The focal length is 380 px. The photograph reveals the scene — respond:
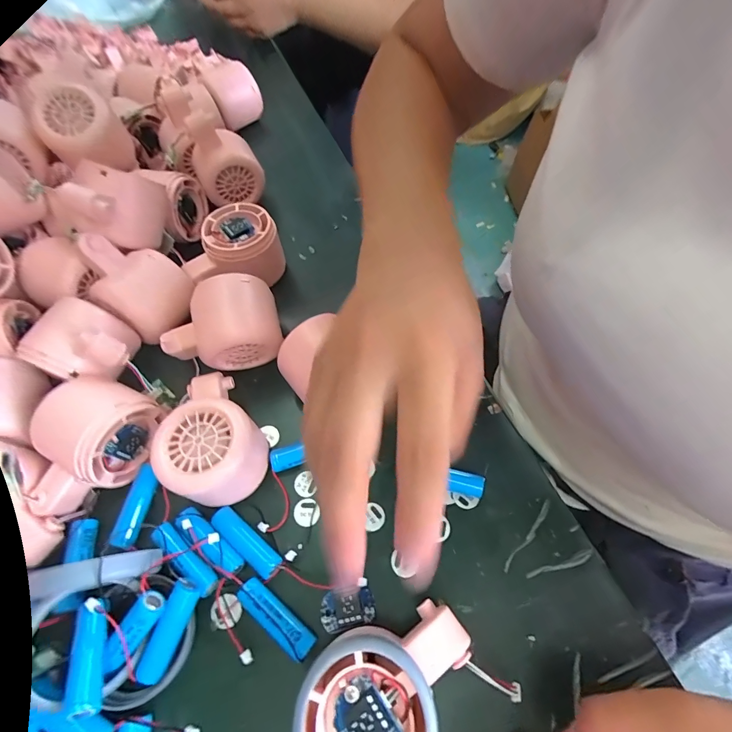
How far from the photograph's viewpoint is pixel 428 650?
0.177m

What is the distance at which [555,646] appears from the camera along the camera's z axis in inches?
7.96

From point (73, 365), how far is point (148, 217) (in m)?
0.118

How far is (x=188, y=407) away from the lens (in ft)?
0.746

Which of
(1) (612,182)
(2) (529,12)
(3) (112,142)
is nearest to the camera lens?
(1) (612,182)

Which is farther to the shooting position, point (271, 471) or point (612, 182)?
point (271, 471)

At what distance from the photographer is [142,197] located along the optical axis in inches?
10.40

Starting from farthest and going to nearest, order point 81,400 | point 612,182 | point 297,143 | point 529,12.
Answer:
1. point 297,143
2. point 81,400
3. point 529,12
4. point 612,182

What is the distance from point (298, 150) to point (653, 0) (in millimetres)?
362

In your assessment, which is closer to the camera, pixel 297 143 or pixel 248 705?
pixel 248 705

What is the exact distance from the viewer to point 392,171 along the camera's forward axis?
0.243 m

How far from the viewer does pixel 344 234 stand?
367mm

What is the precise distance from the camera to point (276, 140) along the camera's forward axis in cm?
45.0

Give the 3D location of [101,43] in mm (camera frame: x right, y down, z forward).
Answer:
(-337, -411, 481)

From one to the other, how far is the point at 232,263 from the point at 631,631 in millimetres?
345

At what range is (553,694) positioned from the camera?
0.634ft

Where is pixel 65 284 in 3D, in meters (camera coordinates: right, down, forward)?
(-0.228, -0.062, 0.286)

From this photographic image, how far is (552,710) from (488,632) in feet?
0.138

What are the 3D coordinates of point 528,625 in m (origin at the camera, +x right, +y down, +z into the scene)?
(0.089, 0.143, 0.208)

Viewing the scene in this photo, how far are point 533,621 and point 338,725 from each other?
0.117m

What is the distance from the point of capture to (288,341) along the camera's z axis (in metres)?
0.248

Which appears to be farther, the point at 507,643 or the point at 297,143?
the point at 297,143

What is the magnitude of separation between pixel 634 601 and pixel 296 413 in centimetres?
28.1
